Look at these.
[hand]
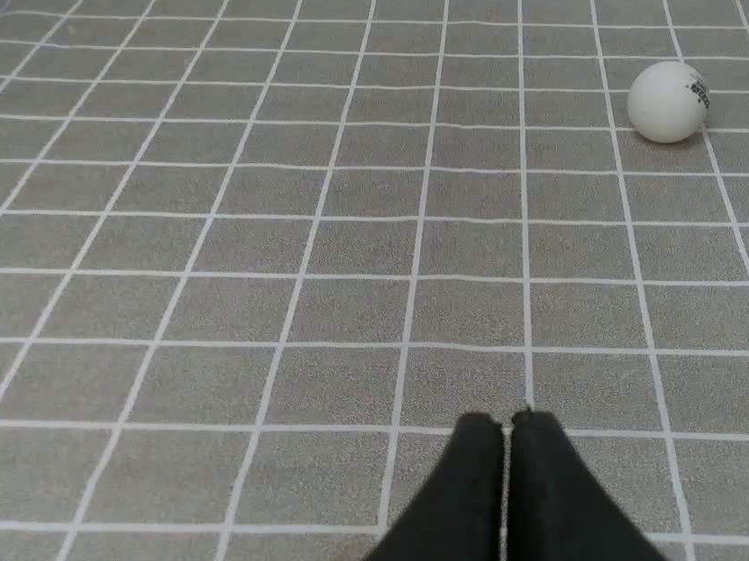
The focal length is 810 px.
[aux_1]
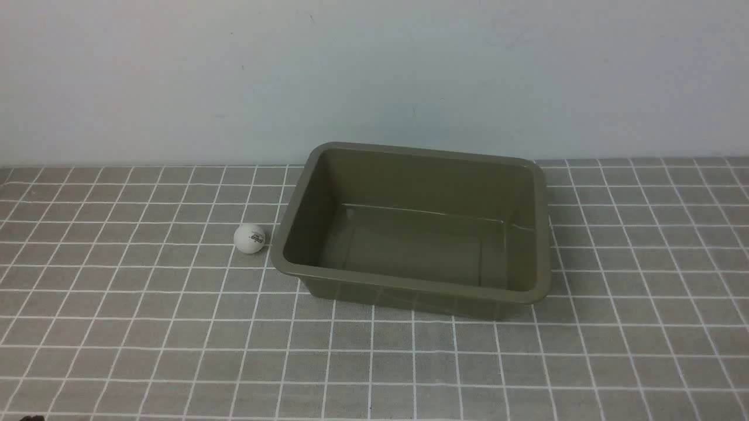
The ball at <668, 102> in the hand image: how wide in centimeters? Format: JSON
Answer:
{"estimate_cm": 4}
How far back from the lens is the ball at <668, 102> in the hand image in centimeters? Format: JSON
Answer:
{"estimate_cm": 41}
